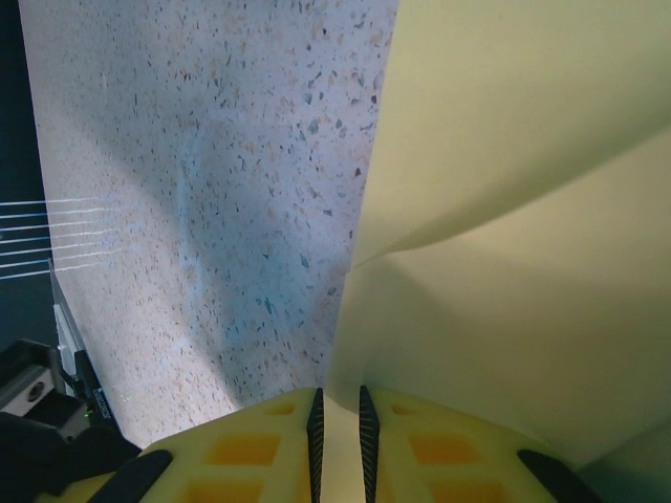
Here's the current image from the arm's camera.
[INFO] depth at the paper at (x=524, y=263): 6.1 cm
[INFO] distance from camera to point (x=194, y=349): 18.9 cm
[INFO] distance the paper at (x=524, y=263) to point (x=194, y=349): 16.4 cm
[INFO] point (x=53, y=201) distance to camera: 47.7 cm
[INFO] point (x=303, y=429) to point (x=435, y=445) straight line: 2.2 cm
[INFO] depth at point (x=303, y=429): 6.9 cm
